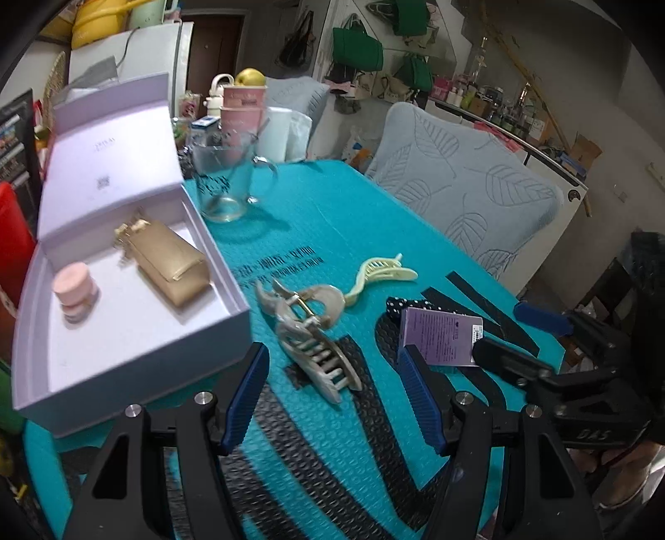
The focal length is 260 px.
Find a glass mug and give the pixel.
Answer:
[225, 183]

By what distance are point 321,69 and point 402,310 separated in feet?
6.523

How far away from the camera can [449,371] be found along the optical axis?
0.714 feet

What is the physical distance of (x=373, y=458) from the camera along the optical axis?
0.153 metres

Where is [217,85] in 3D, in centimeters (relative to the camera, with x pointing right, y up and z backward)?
(-36.6, 63.5, -58.5)

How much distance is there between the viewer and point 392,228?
14.80 inches

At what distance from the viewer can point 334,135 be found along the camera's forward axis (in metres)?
1.938

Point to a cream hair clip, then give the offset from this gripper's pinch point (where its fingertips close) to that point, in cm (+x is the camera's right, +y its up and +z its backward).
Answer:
[382, 270], offset (5.7, 4.6, -14.5)

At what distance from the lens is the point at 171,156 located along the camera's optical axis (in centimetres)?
26.2

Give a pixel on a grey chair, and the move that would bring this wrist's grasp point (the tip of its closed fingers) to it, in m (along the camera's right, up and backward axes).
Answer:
(470, 191), offset (0.268, 0.207, -0.286)

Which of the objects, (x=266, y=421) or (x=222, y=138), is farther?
(x=222, y=138)

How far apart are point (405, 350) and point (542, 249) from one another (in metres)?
1.461

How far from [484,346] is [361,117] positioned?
7.685ft

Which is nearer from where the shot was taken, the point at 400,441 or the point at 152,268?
the point at 400,441

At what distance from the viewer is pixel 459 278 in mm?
322

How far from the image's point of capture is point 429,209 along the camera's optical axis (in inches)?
18.76

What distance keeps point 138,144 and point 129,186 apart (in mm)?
82

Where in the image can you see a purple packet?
(441, 332)

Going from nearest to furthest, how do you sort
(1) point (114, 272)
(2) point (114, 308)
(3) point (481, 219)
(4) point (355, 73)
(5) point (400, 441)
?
(5) point (400, 441)
(2) point (114, 308)
(1) point (114, 272)
(3) point (481, 219)
(4) point (355, 73)

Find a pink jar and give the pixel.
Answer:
(75, 287)

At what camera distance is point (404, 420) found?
0.587 ft

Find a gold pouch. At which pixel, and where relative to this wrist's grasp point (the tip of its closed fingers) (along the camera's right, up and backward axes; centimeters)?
(171,262), offset (-14.1, 5.1, -6.2)

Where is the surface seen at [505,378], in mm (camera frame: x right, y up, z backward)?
(93, -52, -106)
